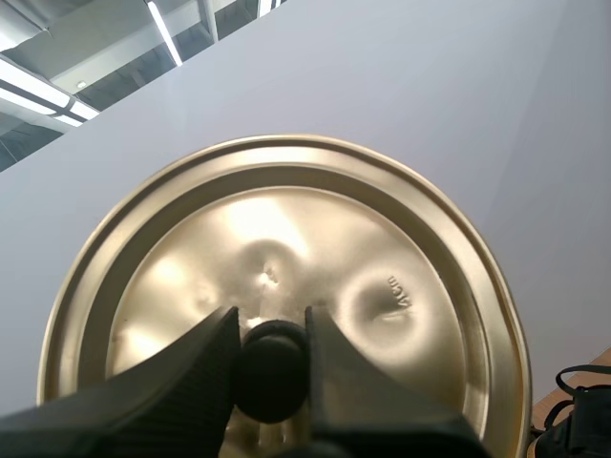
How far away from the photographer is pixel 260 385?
112 millimetres

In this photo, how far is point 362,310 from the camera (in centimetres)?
14.0

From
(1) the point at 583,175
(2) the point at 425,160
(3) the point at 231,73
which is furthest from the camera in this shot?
(1) the point at 583,175

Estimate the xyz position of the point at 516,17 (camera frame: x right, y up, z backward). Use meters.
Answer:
(0.312, 0.323, -0.562)

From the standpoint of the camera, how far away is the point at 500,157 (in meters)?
0.584

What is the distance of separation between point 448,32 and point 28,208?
64.4cm

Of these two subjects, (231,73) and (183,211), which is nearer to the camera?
(183,211)

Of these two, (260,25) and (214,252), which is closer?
(214,252)

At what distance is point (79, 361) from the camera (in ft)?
0.445

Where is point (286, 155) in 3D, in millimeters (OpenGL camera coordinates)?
(-10, 28, -143)

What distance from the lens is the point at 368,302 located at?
5.52 inches

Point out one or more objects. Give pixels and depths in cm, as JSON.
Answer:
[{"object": "gold lid", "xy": [286, 238], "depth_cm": 14.5}]

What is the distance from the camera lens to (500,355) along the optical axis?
127mm

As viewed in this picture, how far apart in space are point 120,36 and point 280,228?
83.46 inches

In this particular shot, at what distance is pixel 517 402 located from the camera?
4.85 inches

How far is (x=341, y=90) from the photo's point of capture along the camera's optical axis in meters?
0.533

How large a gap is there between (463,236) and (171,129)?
468 mm

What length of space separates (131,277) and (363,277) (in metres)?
0.092
